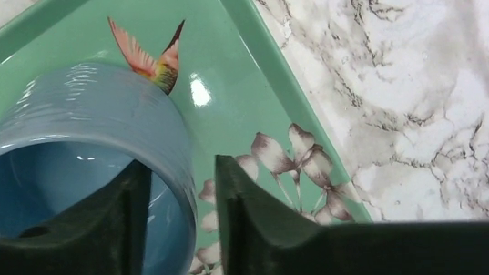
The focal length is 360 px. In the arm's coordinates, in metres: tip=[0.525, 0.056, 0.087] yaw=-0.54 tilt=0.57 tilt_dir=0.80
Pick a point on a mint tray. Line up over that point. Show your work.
Mint tray: pixel (237, 94)
Going straight down, the gripper lands at: (182, 160)
Gap right in the picture: about 0.039 m
Gap up in the picture: about 0.011 m
Picture right, in the arm's axes = (cos(yaw), sin(yaw)) = (cos(-0.54), sin(-0.54)) = (0.858, -0.514)
Picture up, in the arm's axes = (-sin(yaw), cos(yaw)) = (0.514, 0.858)
Move = gap right * picture right + gap up * picture up = 0.039 * (0.858, -0.514) + 0.011 * (0.514, 0.858) = (0.039, -0.011) m
Target = tip + move = (0.525, 0.056) + (0.039, -0.011) = (0.564, 0.045) m
Length of the move = sqrt(0.039^2 + (-0.011)^2) = 0.041 m
Already lined up (within 0.02 m)? 0.041 >= 0.02, so no
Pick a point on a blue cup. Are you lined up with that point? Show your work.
Blue cup: pixel (86, 118)
Going straight down, the gripper lands at: (182, 160)
Gap right in the picture: about -0.035 m
Gap up in the picture: about 0.025 m
Picture right, in the arm's axes = (cos(yaw), sin(yaw)) = (cos(-0.54), sin(-0.54)) = (0.858, -0.514)
Picture up, in the arm's axes = (-sin(yaw), cos(yaw)) = (0.514, 0.858)
Move = gap right * picture right + gap up * picture up = -0.035 * (0.858, -0.514) + 0.025 * (0.514, 0.858) = (-0.017, 0.039) m
Target = tip + move = (0.525, 0.056) + (-0.017, 0.039) = (0.508, 0.095) m
Length of the move = sqrt((-0.017)^2 + 0.039^2) = 0.043 m
Lined up (within 0.02 m)? 0.043 >= 0.02, so no
